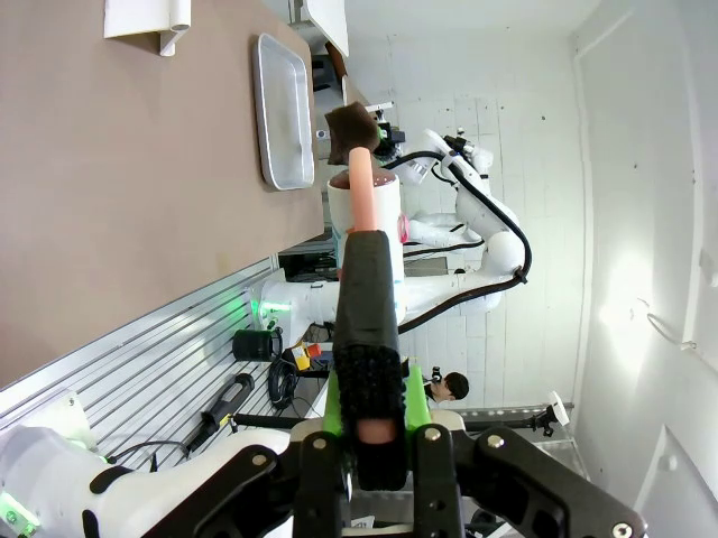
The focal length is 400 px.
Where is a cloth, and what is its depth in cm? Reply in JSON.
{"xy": [350, 126], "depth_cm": 83.3}
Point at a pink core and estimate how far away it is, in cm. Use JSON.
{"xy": [362, 195], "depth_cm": 18.5}
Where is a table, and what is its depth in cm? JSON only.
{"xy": [113, 202], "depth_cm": 40.7}
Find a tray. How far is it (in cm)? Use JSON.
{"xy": [282, 112], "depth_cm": 90.4}
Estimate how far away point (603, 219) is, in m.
3.189
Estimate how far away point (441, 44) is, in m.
3.363
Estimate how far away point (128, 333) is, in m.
0.573
